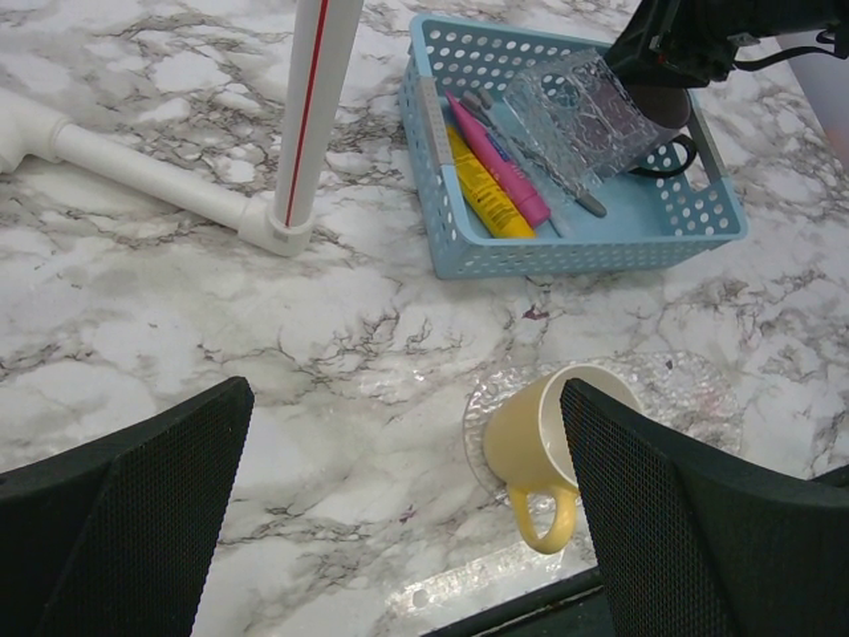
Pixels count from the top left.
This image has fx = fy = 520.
With respect to the gripper tips, the lateral displacement of the blue perforated tray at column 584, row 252 is 135 millimeters right.
With respect to the gripper tips, the lateral displacement of the yellow tube at column 480, row 197 is 52 millimeters right.
With respect to the gripper tips, the lateral displacement of the pink tube at column 504, row 173 is 75 millimeters right.
The remaining forward travel before the fingers are even with the pink tube at column 504, row 173 is 319 millimeters.
